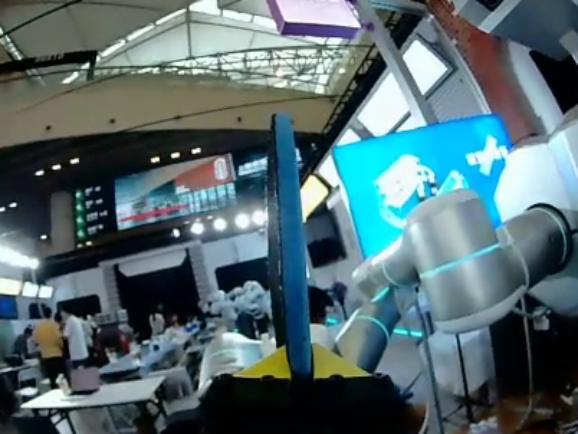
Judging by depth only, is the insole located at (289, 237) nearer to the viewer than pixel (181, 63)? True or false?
true
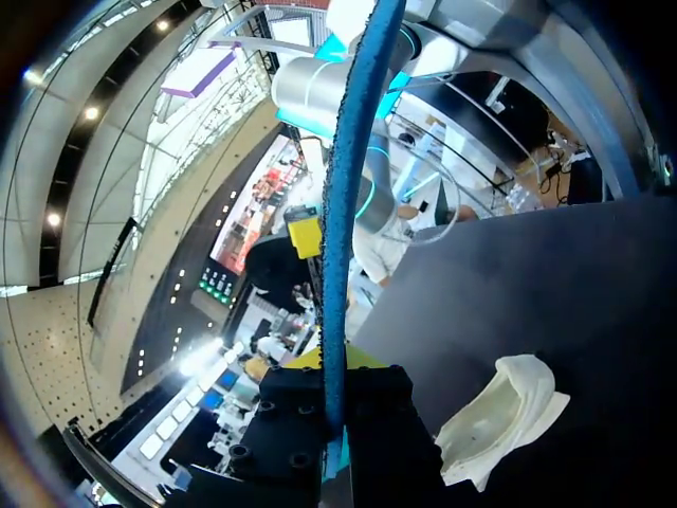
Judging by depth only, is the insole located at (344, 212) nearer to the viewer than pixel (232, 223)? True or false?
true
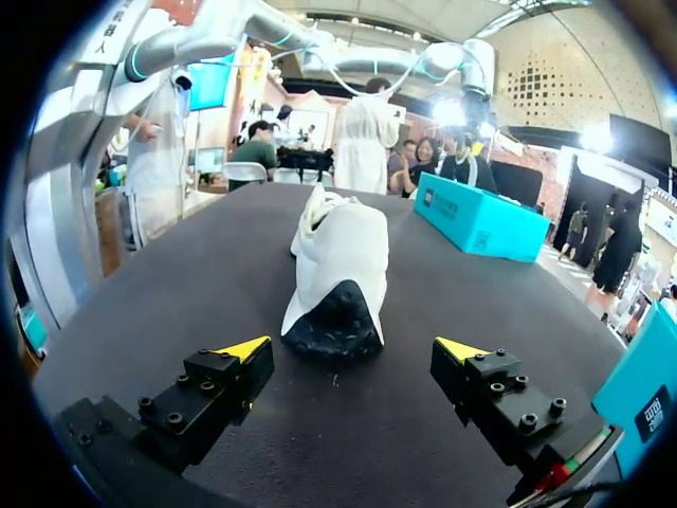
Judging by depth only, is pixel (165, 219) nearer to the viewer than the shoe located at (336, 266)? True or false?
false
